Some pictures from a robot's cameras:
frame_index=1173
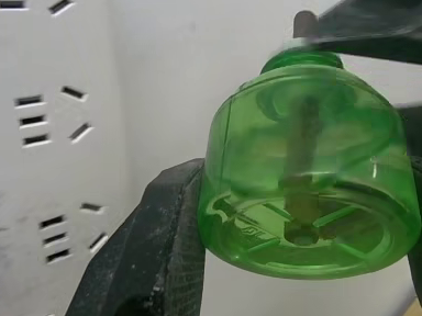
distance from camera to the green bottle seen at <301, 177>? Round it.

Approx. 7cm

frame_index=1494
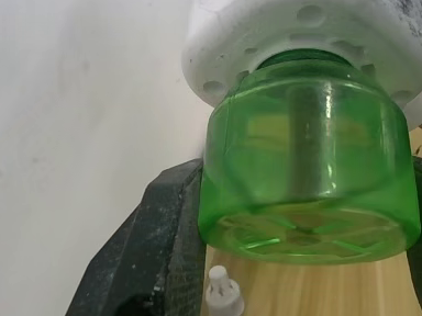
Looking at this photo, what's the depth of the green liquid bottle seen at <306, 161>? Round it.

Approx. 7cm

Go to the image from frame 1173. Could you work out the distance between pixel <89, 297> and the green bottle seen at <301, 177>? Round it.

Approx. 4cm

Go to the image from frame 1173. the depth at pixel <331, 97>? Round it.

Approx. 8cm

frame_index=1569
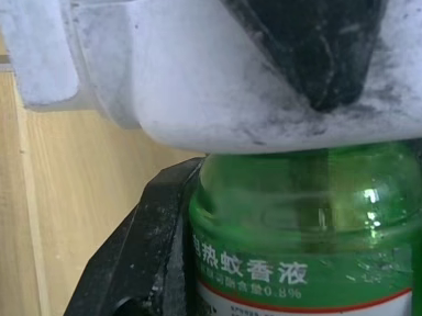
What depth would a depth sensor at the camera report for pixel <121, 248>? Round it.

Approx. 7cm

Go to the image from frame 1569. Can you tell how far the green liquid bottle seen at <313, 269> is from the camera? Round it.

Approx. 6cm

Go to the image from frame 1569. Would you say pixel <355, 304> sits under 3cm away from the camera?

No

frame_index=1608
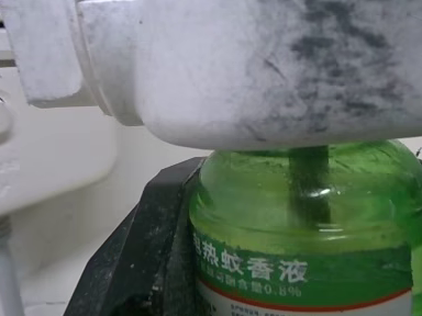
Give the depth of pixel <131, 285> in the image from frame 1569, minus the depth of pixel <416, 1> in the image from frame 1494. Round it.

-2cm

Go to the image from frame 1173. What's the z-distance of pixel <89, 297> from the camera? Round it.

Approx. 6cm

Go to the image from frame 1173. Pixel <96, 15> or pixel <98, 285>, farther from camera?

Pixel <96, 15>

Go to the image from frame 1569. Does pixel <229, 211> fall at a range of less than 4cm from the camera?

No

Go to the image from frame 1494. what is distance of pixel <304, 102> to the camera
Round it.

Approx. 7cm

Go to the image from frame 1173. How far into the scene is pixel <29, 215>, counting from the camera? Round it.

Approx. 15cm

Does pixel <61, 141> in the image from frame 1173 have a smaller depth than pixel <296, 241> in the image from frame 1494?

No

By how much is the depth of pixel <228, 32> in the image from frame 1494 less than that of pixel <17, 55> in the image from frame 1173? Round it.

6cm

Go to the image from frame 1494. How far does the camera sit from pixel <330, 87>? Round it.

Approx. 7cm

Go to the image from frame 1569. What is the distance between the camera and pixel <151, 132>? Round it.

Approx. 7cm

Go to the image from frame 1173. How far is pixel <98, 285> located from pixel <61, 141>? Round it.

Approx. 10cm

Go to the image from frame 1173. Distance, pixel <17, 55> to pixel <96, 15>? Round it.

Approx. 3cm

